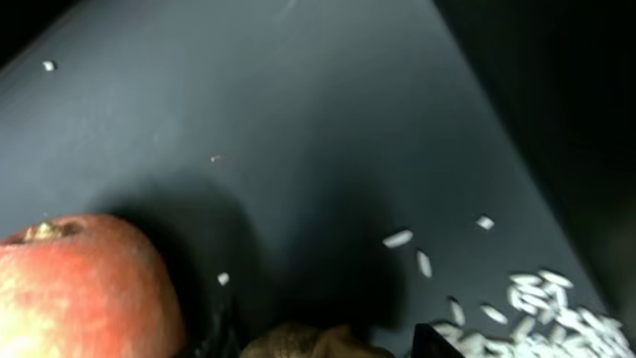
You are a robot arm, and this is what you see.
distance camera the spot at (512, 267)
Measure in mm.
About 96 mm from the camera.
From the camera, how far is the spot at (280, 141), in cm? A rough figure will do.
The camera is 9 cm from the spot at (280, 141).
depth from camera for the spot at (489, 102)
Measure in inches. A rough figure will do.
The depth is 3 in.
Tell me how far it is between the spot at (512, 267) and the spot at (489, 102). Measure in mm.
Best guess: 39 mm.
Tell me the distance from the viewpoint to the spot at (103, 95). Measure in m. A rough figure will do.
0.09 m from the camera.
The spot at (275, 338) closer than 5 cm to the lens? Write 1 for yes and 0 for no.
0
